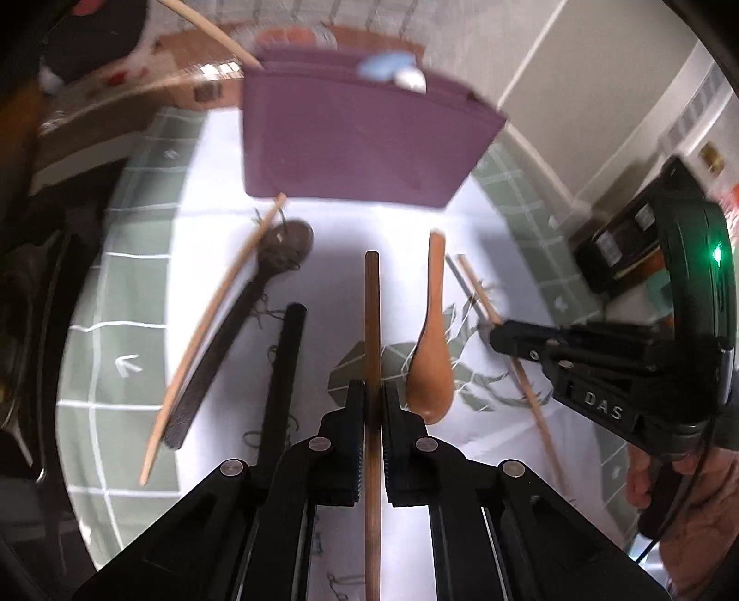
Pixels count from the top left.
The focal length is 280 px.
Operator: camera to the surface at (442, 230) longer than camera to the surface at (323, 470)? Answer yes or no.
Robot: yes
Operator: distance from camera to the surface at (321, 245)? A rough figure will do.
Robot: 189 millimeters
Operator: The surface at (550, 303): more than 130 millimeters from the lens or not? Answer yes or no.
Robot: yes
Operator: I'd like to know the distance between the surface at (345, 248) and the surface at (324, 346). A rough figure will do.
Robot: 72 millimeters
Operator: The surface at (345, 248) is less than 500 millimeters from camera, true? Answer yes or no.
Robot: yes
